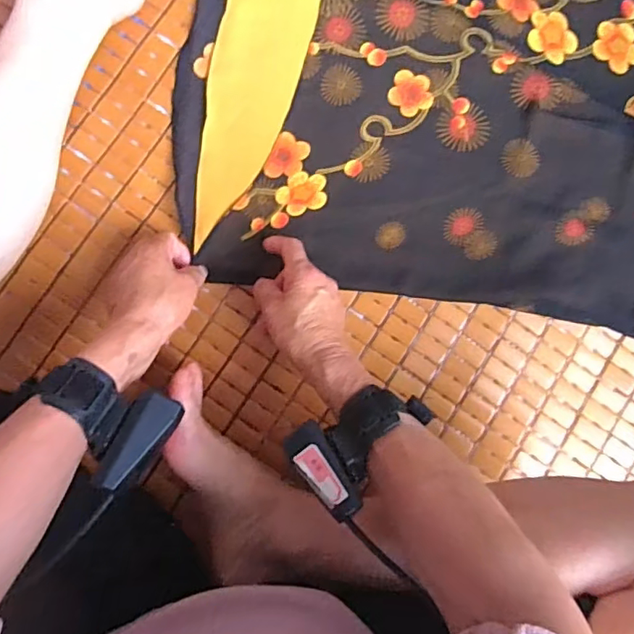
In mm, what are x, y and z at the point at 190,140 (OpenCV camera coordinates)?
(-122, -174, 513)

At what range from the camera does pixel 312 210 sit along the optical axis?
20.72 inches

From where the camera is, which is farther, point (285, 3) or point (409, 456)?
point (285, 3)

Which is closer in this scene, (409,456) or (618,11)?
(409,456)

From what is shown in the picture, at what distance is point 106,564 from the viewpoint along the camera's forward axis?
0.488 m

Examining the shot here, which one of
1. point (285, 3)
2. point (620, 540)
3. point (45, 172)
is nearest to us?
point (620, 540)

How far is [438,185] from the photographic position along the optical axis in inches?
20.96

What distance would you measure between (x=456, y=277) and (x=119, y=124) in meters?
0.364

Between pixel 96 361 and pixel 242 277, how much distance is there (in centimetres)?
17.3

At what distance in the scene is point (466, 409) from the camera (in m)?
0.537

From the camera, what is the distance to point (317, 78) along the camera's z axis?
0.517 m

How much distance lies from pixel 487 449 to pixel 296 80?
0.411 metres

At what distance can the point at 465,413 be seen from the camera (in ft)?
1.763

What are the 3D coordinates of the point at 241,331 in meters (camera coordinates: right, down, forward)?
(-0.070, 0.009, 0.526)

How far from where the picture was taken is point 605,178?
533 millimetres

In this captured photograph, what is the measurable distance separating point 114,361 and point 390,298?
0.854 feet

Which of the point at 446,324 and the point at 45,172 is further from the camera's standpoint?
the point at 446,324

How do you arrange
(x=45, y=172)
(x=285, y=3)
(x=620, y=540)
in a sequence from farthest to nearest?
(x=285, y=3)
(x=45, y=172)
(x=620, y=540)

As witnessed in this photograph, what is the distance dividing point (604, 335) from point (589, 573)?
0.907ft

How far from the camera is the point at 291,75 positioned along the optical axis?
0.515 meters

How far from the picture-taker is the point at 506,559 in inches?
11.98

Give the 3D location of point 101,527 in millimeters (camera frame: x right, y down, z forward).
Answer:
(-181, 173, 492)

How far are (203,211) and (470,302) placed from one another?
27.5 cm
